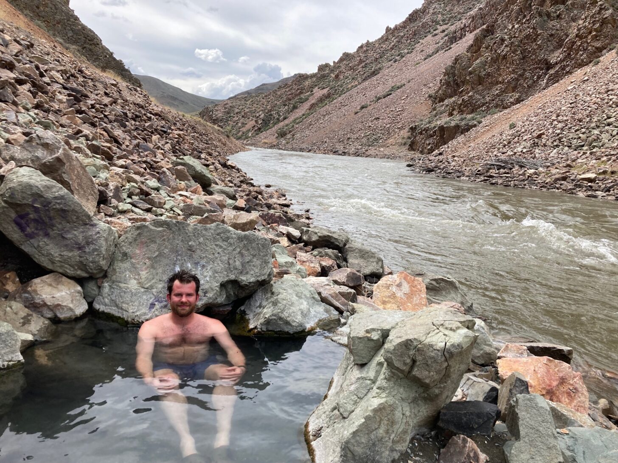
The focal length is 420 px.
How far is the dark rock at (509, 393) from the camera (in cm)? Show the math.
Opposite edges: (517, 372), (502, 421)
True size ≈ 35.3 cm
Size in the image = √((517 − 502)² + (421 − 372)²) = 51 px
Distance = focal length × true size ÷ size in the image = 420 × 35.3 ÷ 51 = 290.7 cm
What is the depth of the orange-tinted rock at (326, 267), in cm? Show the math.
Opposite edges: (320, 266), (337, 266)
True size ≈ 26.7 cm
Size in the image = 337 − 320 = 17 px
Distance = focal length × true size ÷ size in the image = 420 × 26.7 ÷ 17 = 659.6 cm
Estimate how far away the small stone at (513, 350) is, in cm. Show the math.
Opposite edges: (497, 354), (530, 353)
True size ≈ 31.6 cm
Size in the image = √((530 − 497)² + (354 − 353)²) = 33 px
Distance = focal length × true size ÷ size in the image = 420 × 31.6 ÷ 33 = 402.2 cm
